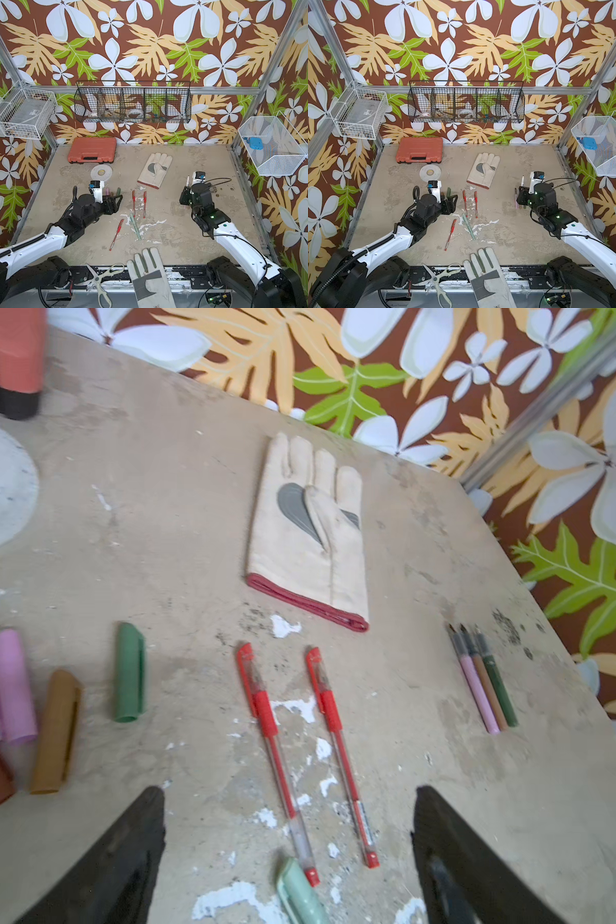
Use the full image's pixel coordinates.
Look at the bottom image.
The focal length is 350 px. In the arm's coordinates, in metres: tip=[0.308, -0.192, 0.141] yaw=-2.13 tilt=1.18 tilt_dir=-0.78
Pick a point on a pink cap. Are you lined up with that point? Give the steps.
Pink cap: at (8, 687)
Where the gripper would land if it went straight down: (173, 856)
Gap right in the picture ~ -0.098 m
Gap up in the picture ~ 0.062 m
Picture right, in the arm's axes = (cos(yaw), sin(yaw)) = (cos(-2.13), sin(-2.13)) = (-0.531, -0.848)
Picture up, in the arm's axes = (-sin(yaw), cos(yaw)) = (0.848, -0.531)
Move = gap right * picture right + gap up * picture up = -0.098 * (-0.531, -0.848) + 0.062 * (0.848, -0.531) = (0.105, 0.050) m
Goal = tip + move = (0.308, -0.192) + (0.105, 0.050) = (0.413, -0.142) m
Distance to move = sqrt(0.105**2 + 0.050**2) = 0.116 m
Lined up (within 0.02 m)? 0.116 >= 0.02, so no
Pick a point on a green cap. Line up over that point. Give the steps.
Green cap: at (129, 679)
Where the gripper would land if it went straight down: (173, 856)
Gap right in the picture ~ -0.045 m
Gap up in the picture ~ 0.079 m
Picture right, in the arm's axes = (cos(yaw), sin(yaw)) = (cos(-2.13), sin(-2.13)) = (-0.531, -0.848)
Picture up, in the arm's axes = (-sin(yaw), cos(yaw)) = (0.848, -0.531)
Move = gap right * picture right + gap up * picture up = -0.045 * (-0.531, -0.848) + 0.079 * (0.848, -0.531) = (0.091, -0.004) m
Goal = tip + move = (0.308, -0.192) + (0.091, -0.004) = (0.399, -0.196) m
Distance to move = sqrt(0.091**2 + (-0.004)**2) = 0.091 m
Already lined up (within 0.02 m)? 0.091 >= 0.02, so no
